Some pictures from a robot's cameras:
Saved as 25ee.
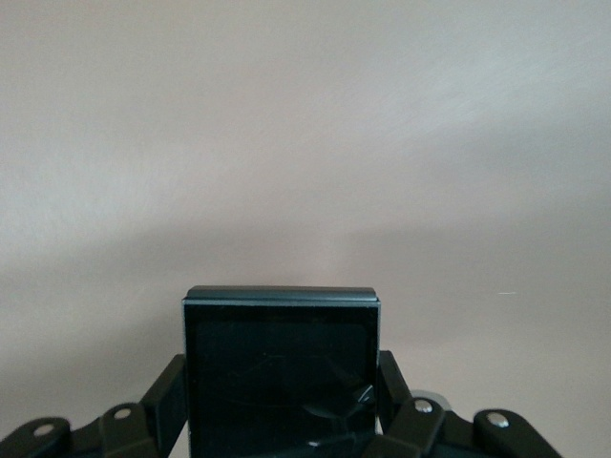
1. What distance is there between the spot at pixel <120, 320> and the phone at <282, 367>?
My estimate is 20 centimeters.
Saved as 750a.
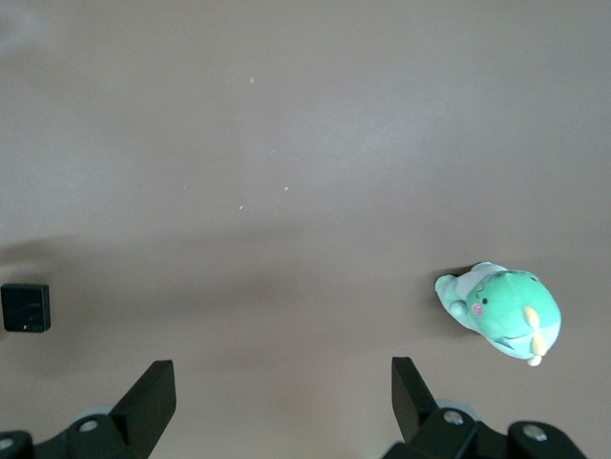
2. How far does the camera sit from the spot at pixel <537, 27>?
Around 56 centimeters.
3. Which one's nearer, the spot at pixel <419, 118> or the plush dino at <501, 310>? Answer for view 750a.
The plush dino at <501, 310> sits closer.
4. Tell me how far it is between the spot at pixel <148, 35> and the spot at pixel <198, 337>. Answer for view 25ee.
That's roughly 22 centimeters.
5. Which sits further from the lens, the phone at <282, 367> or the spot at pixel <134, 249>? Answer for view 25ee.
The spot at pixel <134, 249> is further away.
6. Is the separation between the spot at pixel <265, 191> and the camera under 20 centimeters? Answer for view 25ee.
no
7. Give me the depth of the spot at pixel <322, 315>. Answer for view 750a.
Approximately 64 centimeters.
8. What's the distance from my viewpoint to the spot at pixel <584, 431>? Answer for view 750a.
About 66 centimeters.
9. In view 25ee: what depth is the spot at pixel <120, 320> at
28 centimeters.
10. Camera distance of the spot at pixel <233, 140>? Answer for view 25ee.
Its depth is about 26 centimeters.
